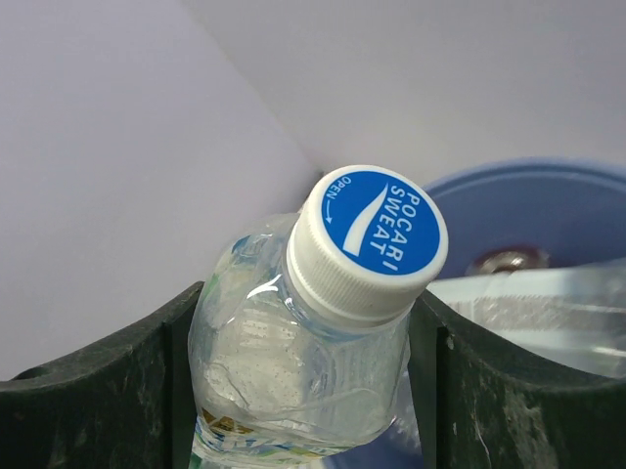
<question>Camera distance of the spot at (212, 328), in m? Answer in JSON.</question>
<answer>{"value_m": 0.109}</answer>
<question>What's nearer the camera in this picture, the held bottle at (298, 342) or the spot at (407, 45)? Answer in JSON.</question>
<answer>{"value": "held bottle at (298, 342)"}</answer>
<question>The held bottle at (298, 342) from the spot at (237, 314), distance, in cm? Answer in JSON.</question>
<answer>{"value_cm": 1.7}</answer>
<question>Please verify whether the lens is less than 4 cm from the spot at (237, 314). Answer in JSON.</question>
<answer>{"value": false}</answer>
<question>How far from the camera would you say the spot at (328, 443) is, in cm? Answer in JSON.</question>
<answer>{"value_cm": 11.2}</answer>
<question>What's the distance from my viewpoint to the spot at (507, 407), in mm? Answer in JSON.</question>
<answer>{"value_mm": 61}</answer>
